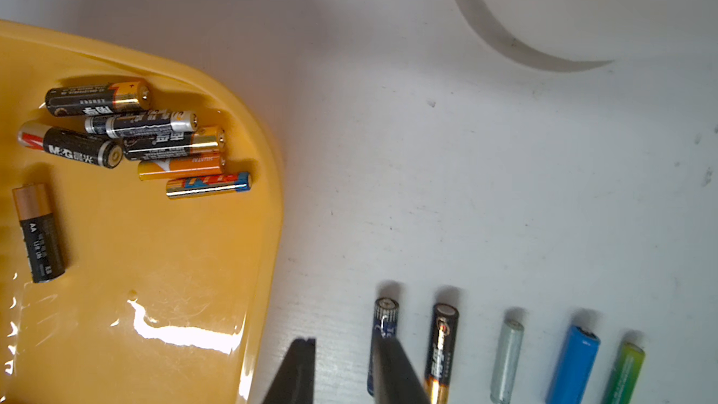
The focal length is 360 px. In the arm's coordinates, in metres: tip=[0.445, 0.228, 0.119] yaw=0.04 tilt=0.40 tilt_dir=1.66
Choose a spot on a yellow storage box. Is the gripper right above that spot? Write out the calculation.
Yellow storage box: pixel (101, 334)
Where the gripper would land: (344, 235)
Offset right in the image ≈ -0.136 m
Offset up in the image ≈ -0.055 m
Image right, in the arm's axes = (cos(yaw), sin(yaw)) = (cos(0.04), sin(0.04)) = (0.999, 0.040)
Image up, in the arm's axes = (-sin(yaw), cos(yaw)) = (-0.040, 0.999)
Move = offset right × image right + offset up × image up = -0.136 × (0.999, 0.040) + (-0.055) × (-0.040, 0.999) = (-0.134, -0.060) m
Goal = tip + move = (0.445, 0.228) + (-0.134, -0.060) = (0.311, 0.168) m
Length of the move = √((-0.134)² + (-0.060)²) = 0.147 m
Lined up (within 0.02 m)? 0.147 ≥ 0.02, so no
